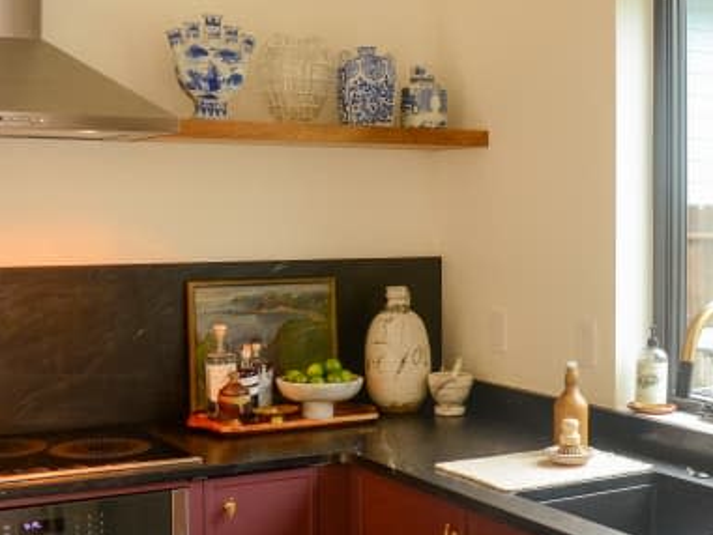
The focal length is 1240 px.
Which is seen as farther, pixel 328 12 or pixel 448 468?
pixel 328 12

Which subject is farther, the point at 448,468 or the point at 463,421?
the point at 463,421

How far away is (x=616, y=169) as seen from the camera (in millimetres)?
3071

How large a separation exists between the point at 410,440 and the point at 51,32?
56.4 inches

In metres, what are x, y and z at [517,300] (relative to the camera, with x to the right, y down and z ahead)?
(0.46, 0.09, 3.49)

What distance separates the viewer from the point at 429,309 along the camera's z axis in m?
3.84

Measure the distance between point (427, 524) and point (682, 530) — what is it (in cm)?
56

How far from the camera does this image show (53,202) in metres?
3.35

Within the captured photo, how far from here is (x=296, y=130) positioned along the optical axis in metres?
3.35

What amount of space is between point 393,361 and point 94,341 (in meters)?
0.83

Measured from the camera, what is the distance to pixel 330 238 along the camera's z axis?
373 centimetres

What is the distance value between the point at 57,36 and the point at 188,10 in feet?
1.21

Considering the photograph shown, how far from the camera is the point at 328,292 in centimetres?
368

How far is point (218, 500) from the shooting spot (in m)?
2.96

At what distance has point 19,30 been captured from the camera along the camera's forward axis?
311 centimetres

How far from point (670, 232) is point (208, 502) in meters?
1.31

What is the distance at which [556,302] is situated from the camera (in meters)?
3.32

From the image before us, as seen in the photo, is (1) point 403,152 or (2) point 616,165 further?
(1) point 403,152

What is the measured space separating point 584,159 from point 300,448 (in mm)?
1037

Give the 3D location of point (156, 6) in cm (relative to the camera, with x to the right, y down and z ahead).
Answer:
(-55, -72, 346)

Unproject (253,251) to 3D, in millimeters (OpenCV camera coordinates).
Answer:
(-294, -47, 3616)
